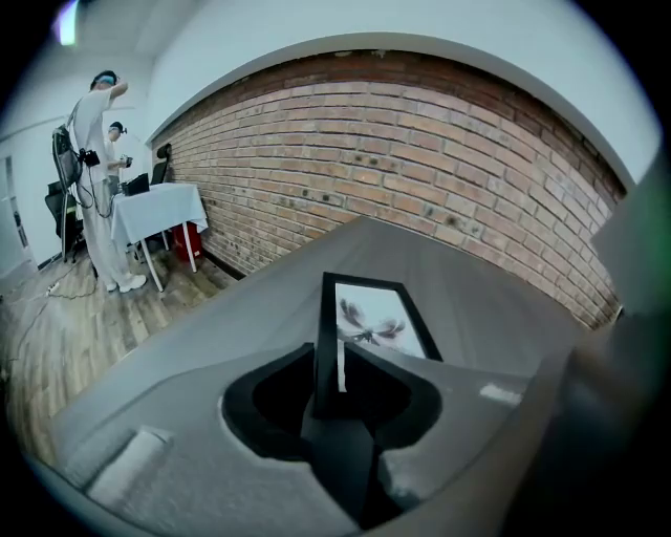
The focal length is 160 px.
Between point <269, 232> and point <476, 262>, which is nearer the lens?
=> point <476, 262>
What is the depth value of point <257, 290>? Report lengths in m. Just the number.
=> 0.192
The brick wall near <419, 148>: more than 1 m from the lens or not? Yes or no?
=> no
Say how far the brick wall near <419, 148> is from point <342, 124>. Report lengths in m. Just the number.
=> 0.312
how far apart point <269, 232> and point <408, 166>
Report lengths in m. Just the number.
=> 0.772
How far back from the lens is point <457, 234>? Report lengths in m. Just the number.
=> 0.506
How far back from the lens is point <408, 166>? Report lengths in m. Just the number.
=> 0.485
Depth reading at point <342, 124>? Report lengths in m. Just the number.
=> 0.502
